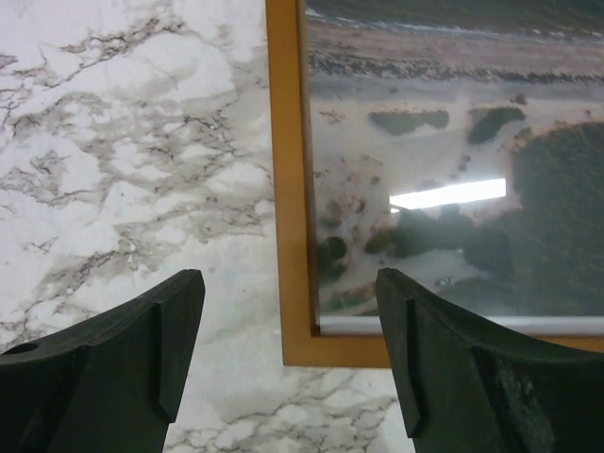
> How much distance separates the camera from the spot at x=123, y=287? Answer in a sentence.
In camera coordinates, the spot at x=123, y=287 has a depth of 27.9 centimeters.
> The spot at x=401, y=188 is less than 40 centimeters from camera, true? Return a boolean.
True
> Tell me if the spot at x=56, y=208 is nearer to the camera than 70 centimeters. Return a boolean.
True
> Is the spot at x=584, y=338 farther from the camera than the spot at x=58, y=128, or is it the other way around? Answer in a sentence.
Of the spot at x=584, y=338 and the spot at x=58, y=128, the one with the larger depth is the spot at x=58, y=128.
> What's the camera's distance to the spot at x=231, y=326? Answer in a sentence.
The camera sees the spot at x=231, y=326 at a depth of 26.5 centimeters.
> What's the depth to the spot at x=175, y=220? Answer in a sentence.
The range from the camera to the spot at x=175, y=220 is 26.9 centimeters.
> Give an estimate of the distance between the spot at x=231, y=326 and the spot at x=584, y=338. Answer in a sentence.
A string stretched from the spot at x=231, y=326 to the spot at x=584, y=338 would measure 22.1 centimeters.
